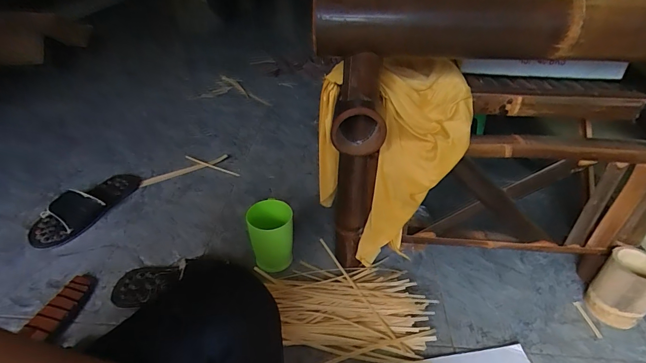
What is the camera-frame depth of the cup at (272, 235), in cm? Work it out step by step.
Opposite edges: (269, 198), (269, 273)
Real size across the view ≈ 15.4 cm
Apparent size = 273 - 198 = 75 px
Focal length ≈ 360 px
Depth = focal length × real size / apparent size = 360 × 15.4 / 75 = 73.9 cm
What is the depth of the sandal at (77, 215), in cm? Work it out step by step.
Opposite edges: (34, 247), (127, 174)
Real size across the view ≈ 29.4 cm
Apparent size = √((127 - 34)² + (247 - 174)²) = 118 px
Depth = focal length × real size / apparent size = 360 × 29.4 / 118 = 89.7 cm
